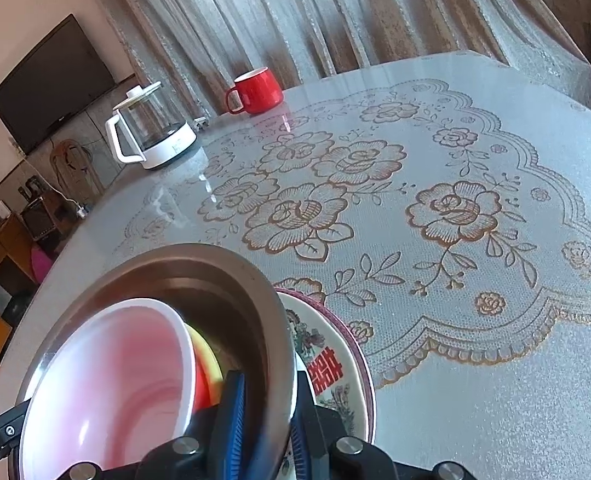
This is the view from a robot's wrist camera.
**Assess if the spot at pixel [282, 372] is at a larger distance from the camera than the spot at pixel [93, 93].**
no

**I'm wondering how far the spot at pixel [443, 342] is from the spot at pixel [287, 129].**
about 17.8 inches

**Find the depth of the spot at pixel [443, 342].**
about 7.4 inches

**What's the z-distance of the spot at pixel [131, 47] from the camera?**
about 59.4 inches

**The spot at pixel [255, 362] closer than the spot at pixel [287, 129]?**
yes

**What's the camera's distance to the spot at pixel [297, 36]?**
about 61.4 inches

**Distance, the spot at pixel [255, 362] to the spot at pixel [297, 36]?**
about 72.2 inches

